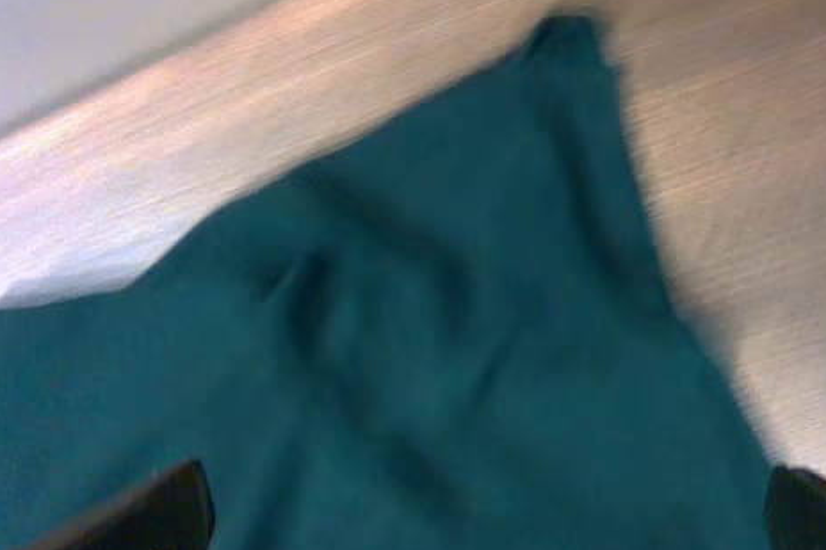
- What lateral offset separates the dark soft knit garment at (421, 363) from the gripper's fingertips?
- 38 mm left
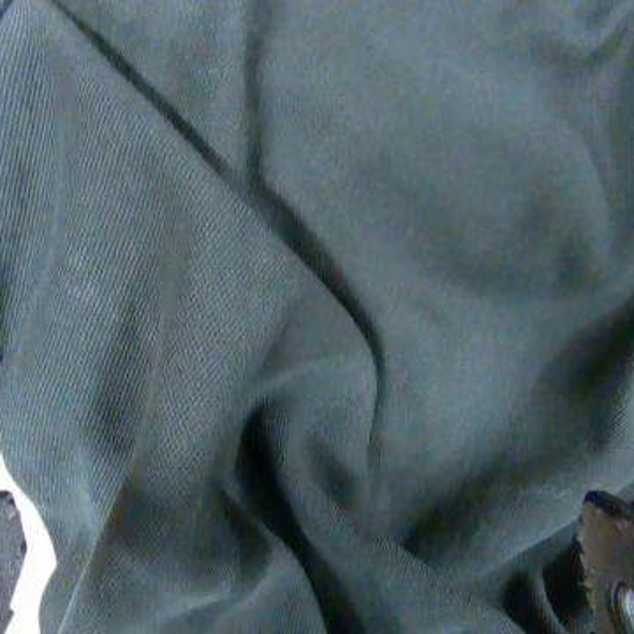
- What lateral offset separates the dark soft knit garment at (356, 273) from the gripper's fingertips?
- 15 mm right
